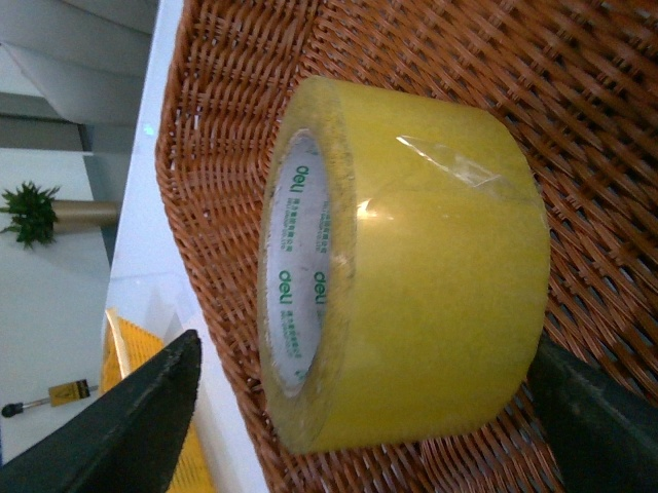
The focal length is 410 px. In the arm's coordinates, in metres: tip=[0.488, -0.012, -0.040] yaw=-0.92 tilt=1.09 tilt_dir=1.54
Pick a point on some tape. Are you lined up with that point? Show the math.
Tape: pixel (411, 278)
Where the gripper would land if lowered vertically: (361, 342)
Offset right in the picture ≈ 0.021 m
Offset up in the picture ≈ 0.016 m
Picture right, in the arm's axes = (cos(yaw), sin(yaw)) = (cos(-0.92), sin(-0.92)) = (0.606, -0.796)
Picture up, in the arm's axes = (-sin(yaw), cos(yaw)) = (0.796, 0.606)
Move = offset right · picture right + offset up · picture up = 0.021 · (0.606, -0.796) + 0.016 · (0.796, 0.606) = (0.025, -0.007) m
Goal = tip + move = (0.488, -0.012) + (0.025, -0.007) = (0.513, -0.019) m
Distance to move = √(0.025² + (-0.007)²) = 0.026 m
Lined up (within 0.02 m)? 0.026 ≥ 0.02, so no
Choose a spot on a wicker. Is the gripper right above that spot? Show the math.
Wicker: pixel (514, 62)
Where the gripper would land if lowered vertically: (361, 342)
Offset right in the picture ≈ 0.008 m
Offset up in the picture ≈ 0.087 m
Picture right, in the arm's axes = (cos(yaw), sin(yaw)) = (cos(-0.92), sin(-0.92)) = (0.606, -0.796)
Picture up, in the arm's axes = (-sin(yaw), cos(yaw)) = (0.796, 0.606)
Move = offset right · picture right + offset up · picture up = 0.008 · (0.606, -0.796) + 0.087 · (0.796, 0.606) = (0.074, 0.046) m
Goal = tip + move = (0.488, -0.012) + (0.074, 0.046) = (0.562, 0.034) m
Distance to move = √(0.074² + 0.046²) = 0.087 m
Lined up (within 0.02 m)? 0.087 ≥ 0.02, so no
